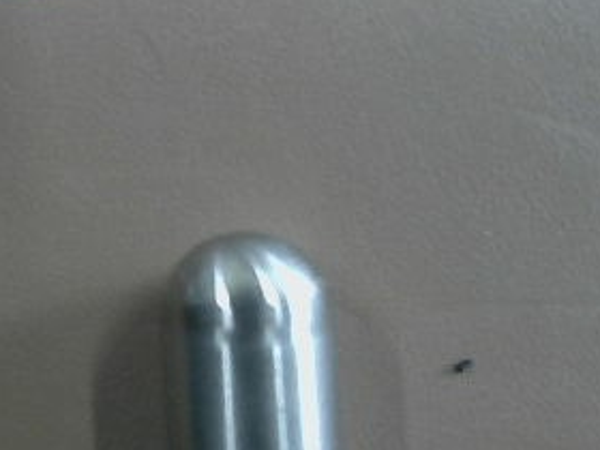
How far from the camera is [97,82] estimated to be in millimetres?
150

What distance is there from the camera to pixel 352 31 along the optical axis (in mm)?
154

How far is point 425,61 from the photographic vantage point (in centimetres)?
15.5

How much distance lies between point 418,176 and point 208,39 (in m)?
0.038

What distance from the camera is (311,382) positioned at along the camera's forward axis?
142mm

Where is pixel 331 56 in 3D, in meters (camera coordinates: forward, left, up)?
(0.154, -0.005, 0.026)

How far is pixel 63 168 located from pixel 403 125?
5.3 cm

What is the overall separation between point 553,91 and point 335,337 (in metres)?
0.050

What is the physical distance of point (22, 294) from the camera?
15.0 cm

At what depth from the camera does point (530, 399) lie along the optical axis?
0.161 metres

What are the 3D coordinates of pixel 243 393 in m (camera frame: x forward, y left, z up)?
(0.139, 0.008, -0.023)

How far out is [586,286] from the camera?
0.161 m

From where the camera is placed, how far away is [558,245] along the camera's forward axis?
0.525ft

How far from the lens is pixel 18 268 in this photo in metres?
0.150

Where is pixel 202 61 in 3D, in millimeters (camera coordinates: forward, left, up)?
(151, 15, 25)

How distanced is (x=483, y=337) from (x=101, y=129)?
67 mm

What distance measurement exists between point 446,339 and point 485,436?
0.016 m

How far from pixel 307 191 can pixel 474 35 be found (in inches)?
1.38
